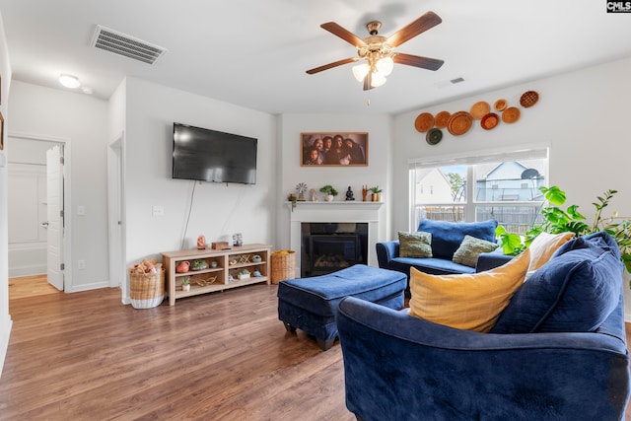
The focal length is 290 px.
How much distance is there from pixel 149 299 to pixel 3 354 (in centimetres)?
114

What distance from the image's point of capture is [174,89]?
11.8 feet

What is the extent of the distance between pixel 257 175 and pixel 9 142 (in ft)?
12.6

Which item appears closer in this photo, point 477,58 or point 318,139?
point 477,58

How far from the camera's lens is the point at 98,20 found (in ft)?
7.53

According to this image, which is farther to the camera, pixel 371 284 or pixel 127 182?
pixel 127 182

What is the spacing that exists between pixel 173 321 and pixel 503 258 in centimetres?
309

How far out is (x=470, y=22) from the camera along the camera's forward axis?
2.30 meters

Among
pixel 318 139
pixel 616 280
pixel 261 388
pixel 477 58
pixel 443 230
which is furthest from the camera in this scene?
pixel 318 139

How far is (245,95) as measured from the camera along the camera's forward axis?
3.84 meters

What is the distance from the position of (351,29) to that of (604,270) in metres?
2.33

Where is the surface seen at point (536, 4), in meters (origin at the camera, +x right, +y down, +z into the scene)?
(1.59, -1.48, 2.10)

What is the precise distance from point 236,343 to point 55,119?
3583 mm

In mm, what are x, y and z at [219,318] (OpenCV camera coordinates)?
(-942, 1063, 2861)

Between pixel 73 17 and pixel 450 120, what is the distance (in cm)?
416

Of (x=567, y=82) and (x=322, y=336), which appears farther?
(x=567, y=82)

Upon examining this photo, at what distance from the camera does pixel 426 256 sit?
3.59m

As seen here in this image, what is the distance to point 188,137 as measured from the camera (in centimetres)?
360

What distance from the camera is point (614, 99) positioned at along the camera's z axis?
2939 mm

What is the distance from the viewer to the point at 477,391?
3.11 ft

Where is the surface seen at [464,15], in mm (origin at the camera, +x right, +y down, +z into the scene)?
(1133, -1481, 2215)

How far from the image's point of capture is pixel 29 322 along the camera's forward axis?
8.91ft

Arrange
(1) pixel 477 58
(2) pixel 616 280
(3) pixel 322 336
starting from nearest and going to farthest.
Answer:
(2) pixel 616 280 < (3) pixel 322 336 < (1) pixel 477 58
